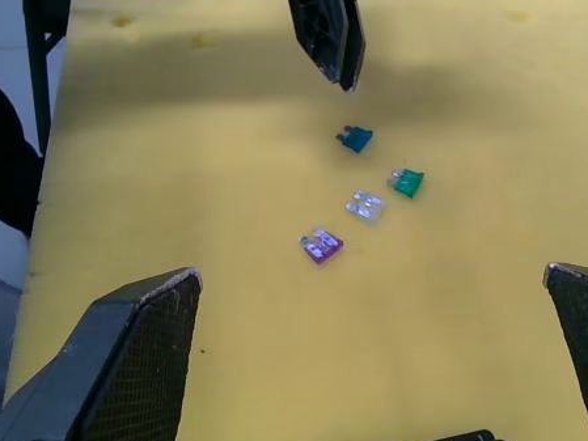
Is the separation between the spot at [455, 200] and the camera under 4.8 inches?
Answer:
No
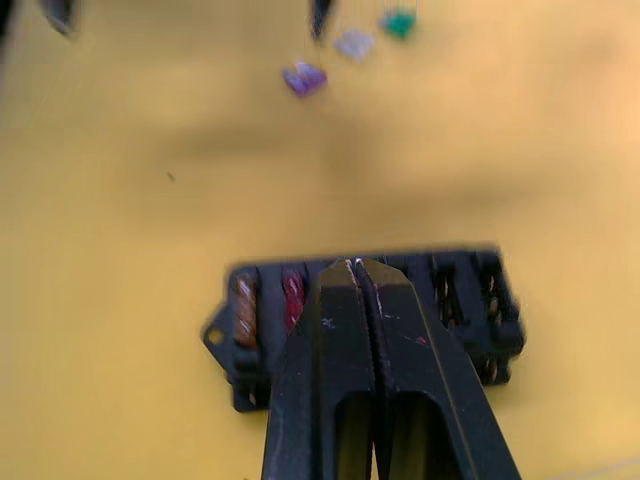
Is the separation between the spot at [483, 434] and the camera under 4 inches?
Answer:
Yes
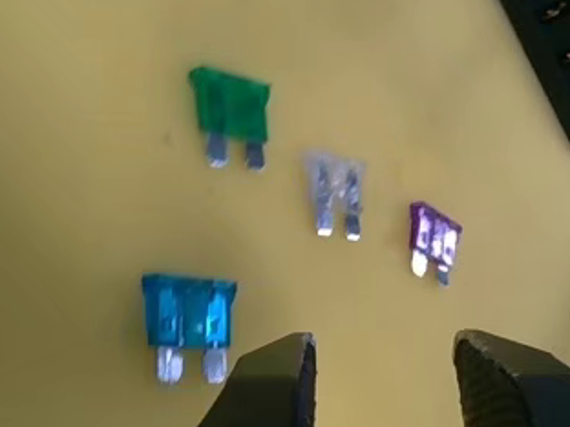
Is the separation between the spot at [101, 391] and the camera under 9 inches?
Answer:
Yes
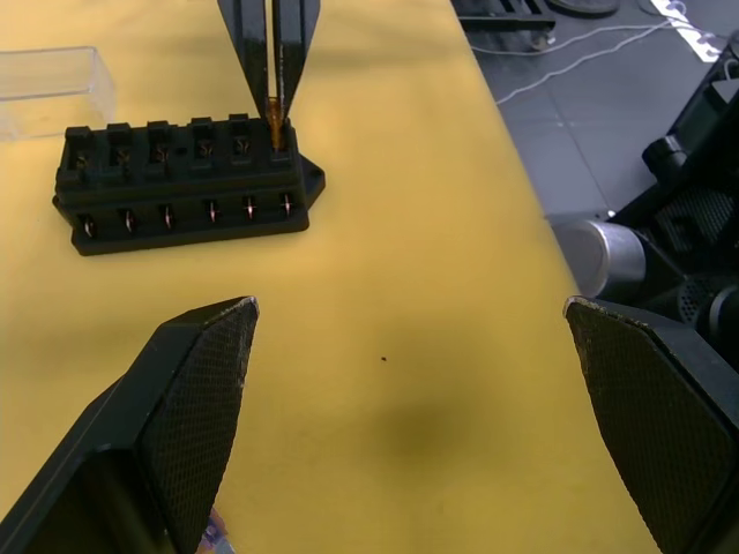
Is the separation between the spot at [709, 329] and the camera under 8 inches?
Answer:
No
